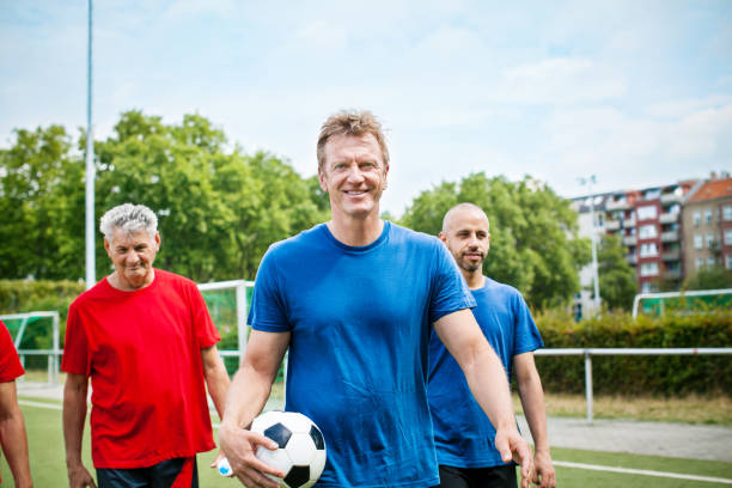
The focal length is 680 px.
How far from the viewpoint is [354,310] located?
2455 millimetres

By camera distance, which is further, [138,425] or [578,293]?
[578,293]

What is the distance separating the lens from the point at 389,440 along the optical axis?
2480 millimetres

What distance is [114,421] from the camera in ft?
12.2

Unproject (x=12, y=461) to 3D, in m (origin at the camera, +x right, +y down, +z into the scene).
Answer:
(-1.60, 0.98, 3.05)

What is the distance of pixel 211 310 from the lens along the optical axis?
1460 centimetres

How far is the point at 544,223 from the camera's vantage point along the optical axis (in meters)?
45.0

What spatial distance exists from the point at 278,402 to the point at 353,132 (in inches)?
399

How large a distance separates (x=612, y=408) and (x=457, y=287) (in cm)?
1105

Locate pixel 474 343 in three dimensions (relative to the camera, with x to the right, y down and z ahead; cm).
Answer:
(41, 38, 256)

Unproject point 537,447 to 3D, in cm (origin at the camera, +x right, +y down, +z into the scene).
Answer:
(94, 111, 369)

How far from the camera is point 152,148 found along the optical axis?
31.4 meters

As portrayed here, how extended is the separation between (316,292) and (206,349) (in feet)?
5.75

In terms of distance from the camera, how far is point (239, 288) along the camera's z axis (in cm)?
1262

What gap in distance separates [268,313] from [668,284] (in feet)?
260

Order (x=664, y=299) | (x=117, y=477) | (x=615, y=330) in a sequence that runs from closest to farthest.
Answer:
(x=117, y=477), (x=615, y=330), (x=664, y=299)

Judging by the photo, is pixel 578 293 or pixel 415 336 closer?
pixel 415 336

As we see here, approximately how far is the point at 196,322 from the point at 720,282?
68.3 m

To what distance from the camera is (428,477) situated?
99.6 inches

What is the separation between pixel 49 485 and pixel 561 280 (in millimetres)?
40867

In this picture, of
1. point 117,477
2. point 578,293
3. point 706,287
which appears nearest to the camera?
point 117,477

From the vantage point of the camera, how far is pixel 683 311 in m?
13.8
